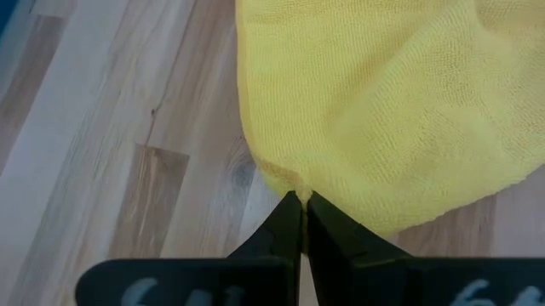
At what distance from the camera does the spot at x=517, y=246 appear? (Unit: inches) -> Depth: 5.5 in.
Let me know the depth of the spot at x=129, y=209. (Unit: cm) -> It's roughly 17.1 cm from the lens.
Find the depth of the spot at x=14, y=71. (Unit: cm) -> The camera is 20.8 cm from the spot at x=14, y=71.
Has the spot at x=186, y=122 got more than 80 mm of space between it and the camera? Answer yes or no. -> yes
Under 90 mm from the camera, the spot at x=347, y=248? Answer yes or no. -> yes
